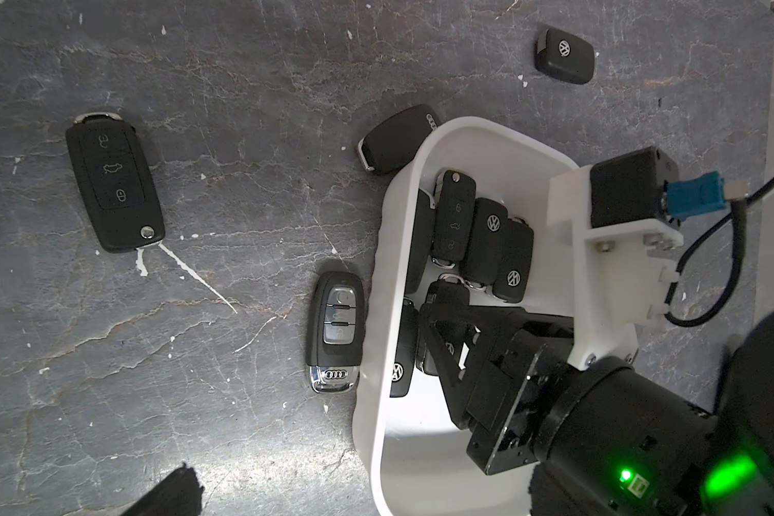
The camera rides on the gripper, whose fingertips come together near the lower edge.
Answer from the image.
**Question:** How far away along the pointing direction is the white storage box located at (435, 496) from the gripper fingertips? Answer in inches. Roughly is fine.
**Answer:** That'd be 4 inches.

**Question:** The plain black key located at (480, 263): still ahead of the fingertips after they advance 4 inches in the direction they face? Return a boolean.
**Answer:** True

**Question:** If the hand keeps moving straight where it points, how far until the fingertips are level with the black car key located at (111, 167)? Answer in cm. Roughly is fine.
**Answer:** The black car key located at (111, 167): 13 centimeters.

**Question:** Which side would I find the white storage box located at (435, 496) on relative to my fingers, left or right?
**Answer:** Easy: right.

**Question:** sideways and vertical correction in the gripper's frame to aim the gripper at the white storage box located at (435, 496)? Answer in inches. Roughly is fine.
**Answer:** Move 2 inches to the right and 6 inches down.

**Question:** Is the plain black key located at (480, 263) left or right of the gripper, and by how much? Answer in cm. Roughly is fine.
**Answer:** About 9 centimeters to the right.

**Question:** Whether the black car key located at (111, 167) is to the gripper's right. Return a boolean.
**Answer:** False

